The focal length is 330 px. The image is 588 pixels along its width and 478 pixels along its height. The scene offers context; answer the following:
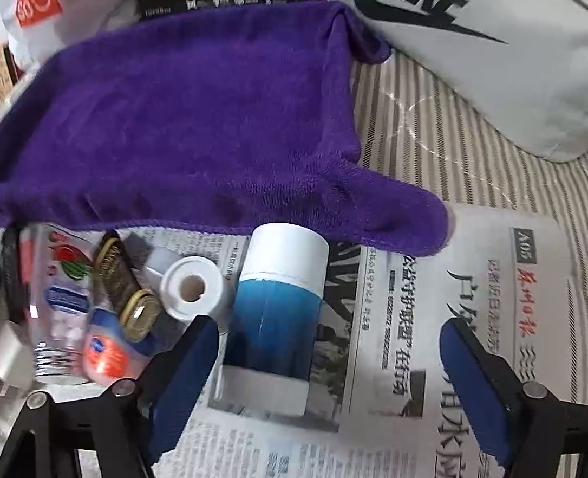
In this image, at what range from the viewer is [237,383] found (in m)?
0.112

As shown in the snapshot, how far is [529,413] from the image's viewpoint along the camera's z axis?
5.6 centimetres

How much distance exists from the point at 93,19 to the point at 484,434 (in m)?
0.500

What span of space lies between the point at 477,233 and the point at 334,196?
0.261 ft

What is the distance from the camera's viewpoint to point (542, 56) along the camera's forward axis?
131mm

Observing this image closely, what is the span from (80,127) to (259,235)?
21.8cm

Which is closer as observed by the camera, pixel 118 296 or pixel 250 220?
pixel 118 296

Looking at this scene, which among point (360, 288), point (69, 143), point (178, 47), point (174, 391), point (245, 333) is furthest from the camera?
point (178, 47)

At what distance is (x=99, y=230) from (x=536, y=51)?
0.287 m

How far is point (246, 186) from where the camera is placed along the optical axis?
0.145 metres

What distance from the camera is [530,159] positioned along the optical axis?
0.188 meters

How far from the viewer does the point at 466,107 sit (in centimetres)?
21.4

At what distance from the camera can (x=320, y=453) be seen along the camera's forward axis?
4.74 inches

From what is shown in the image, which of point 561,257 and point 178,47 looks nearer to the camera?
point 561,257

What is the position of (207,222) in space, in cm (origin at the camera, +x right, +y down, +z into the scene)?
(-4.5, -0.8, 16.9)

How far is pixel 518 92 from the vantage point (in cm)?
16.1

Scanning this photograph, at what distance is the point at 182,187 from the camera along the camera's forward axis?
15.0 centimetres

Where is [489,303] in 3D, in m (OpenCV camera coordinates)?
(0.093, 0.032, 0.138)

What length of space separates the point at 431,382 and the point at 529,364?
51mm

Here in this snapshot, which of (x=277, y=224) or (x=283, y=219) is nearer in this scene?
(x=277, y=224)

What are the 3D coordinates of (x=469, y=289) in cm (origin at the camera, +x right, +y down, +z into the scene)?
(8.4, 2.5, 14.4)

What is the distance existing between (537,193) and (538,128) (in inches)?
1.75

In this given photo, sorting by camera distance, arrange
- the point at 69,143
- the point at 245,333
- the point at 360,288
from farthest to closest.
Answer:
the point at 69,143 > the point at 360,288 > the point at 245,333
